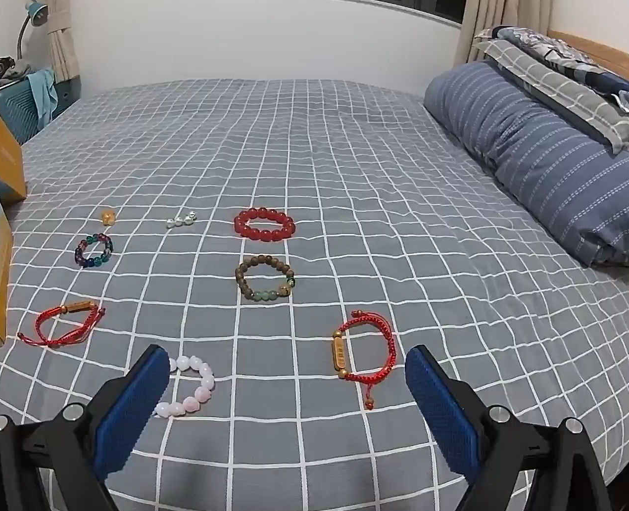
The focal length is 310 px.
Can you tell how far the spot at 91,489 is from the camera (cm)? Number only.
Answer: 3.3
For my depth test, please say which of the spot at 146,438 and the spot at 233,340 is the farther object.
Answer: spot at 233,340
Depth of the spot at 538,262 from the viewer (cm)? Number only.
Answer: 38.5
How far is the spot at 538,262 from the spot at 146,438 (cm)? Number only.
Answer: 53.4
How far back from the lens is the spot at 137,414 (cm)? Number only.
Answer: 7.1
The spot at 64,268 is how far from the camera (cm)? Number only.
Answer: 27.7
